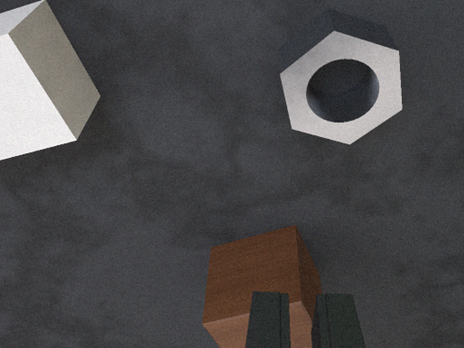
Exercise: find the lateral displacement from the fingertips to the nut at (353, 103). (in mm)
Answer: Looks like 18 mm to the right.
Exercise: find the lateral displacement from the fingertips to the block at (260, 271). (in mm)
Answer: Looks like 10 mm to the left.
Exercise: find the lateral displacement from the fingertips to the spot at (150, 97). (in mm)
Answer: Looks like 46 mm to the left.
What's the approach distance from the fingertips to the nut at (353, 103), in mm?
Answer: Around 60 mm to go.
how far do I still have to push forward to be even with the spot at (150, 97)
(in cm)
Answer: Roughly 6.8 cm.
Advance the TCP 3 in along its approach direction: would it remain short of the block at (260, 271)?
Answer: no
